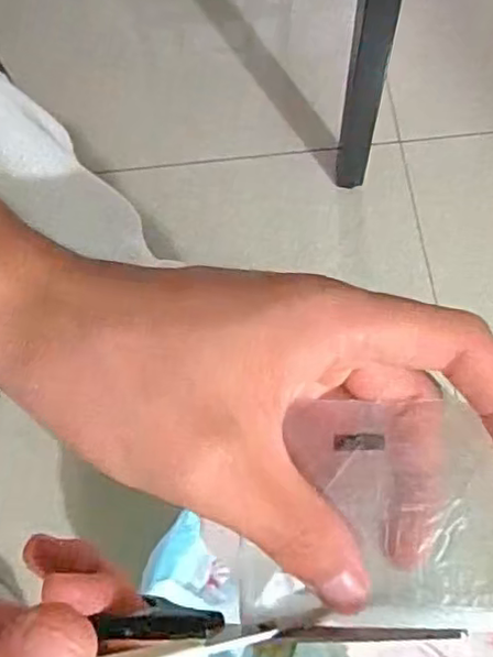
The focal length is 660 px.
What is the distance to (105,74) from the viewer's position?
98.4 centimetres

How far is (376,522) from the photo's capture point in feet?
0.632

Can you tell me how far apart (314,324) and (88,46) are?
3.144 feet

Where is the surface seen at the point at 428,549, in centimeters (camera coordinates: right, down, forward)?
(4.9, 5.7, 18.7)

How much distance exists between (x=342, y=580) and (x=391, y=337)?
0.065 m

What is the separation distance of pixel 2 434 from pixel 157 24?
0.631 metres

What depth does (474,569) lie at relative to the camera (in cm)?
18.5

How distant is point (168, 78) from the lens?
949mm

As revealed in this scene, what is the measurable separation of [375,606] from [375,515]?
0.022 m

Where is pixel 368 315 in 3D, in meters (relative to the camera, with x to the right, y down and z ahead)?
(0.032, -0.004, 0.174)

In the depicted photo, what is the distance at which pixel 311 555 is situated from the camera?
17.8 cm

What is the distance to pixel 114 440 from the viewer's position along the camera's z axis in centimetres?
16.5

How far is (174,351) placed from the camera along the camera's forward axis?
0.162 metres

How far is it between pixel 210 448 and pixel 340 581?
0.055 meters

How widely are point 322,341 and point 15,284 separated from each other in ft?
0.267

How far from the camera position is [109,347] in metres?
0.163

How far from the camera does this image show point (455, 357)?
181mm

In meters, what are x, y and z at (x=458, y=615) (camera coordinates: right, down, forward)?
(0.055, 0.072, 0.183)
